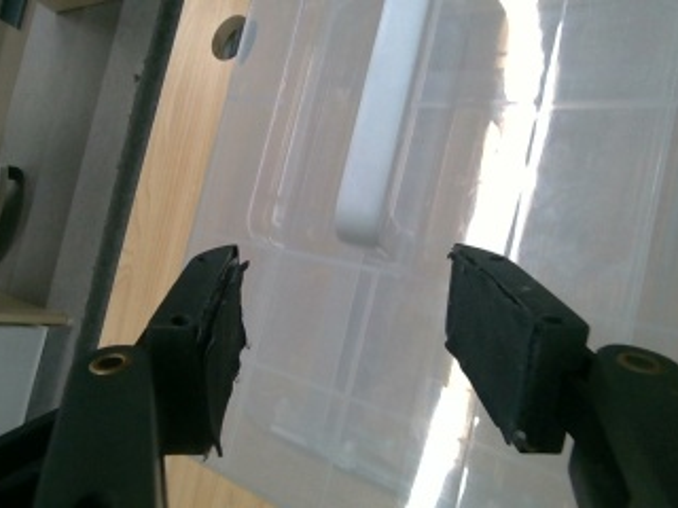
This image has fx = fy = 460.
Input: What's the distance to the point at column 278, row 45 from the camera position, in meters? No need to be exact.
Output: That's 0.40 m.
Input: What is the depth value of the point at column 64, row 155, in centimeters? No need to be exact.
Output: The point at column 64, row 155 sits about 155 cm away.
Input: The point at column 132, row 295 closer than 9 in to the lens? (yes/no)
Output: no
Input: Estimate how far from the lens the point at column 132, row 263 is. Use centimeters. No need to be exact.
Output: Around 47 cm.
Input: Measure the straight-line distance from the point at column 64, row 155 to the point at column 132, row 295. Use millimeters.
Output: Approximately 1383 mm.
